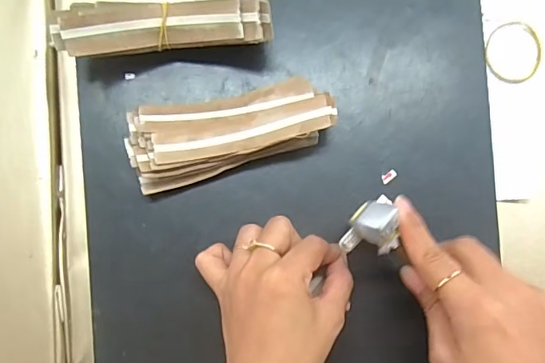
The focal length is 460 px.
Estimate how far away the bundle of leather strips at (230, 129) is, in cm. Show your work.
Edges: (126, 154), (335, 104)
True span ≈ 15.1 cm
Apparent span = √((335 − 126)² + (154 − 104)²) = 215 px
Depth = focal length × true span ÷ apparent span = 460 × 15.1 ÷ 215 = 32.3 cm
